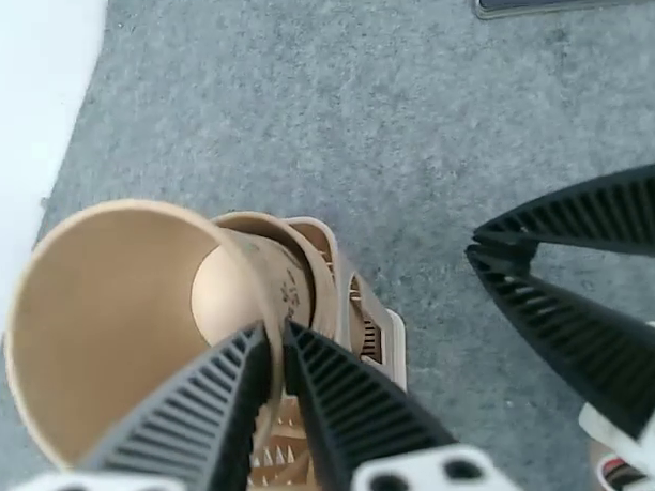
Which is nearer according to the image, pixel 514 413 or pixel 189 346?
pixel 189 346

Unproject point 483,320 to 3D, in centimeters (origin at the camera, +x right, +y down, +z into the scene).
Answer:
(9.5, 4.6, 30.1)

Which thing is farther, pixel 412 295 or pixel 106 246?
pixel 412 295

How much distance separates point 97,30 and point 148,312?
376 mm

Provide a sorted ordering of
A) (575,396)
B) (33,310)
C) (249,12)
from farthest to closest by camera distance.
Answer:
(249,12) > (575,396) > (33,310)

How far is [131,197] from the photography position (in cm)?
38.0

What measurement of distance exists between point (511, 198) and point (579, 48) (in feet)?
0.385

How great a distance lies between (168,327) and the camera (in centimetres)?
17.1

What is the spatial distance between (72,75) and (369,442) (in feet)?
1.489

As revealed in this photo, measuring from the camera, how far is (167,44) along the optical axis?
0.413 m

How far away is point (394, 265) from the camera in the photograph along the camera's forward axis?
1.057 ft

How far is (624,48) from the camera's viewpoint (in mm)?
329

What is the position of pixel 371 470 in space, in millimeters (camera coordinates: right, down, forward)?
(7, 33, 73)

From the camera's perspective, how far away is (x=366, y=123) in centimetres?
35.5

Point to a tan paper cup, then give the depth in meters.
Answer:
(120, 310), 0.156 meters

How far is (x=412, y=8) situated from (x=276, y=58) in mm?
111

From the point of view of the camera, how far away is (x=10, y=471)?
340 mm

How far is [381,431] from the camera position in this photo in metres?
0.086
